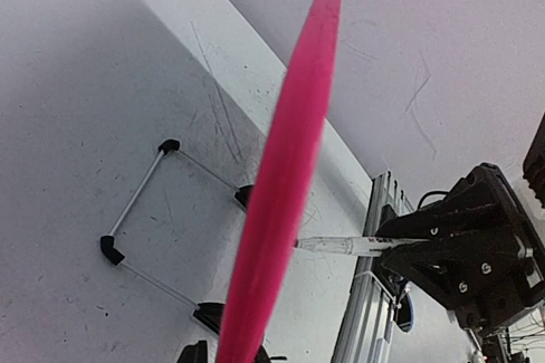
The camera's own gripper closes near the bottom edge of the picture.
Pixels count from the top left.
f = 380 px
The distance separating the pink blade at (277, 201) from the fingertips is 7.1 centimetres.
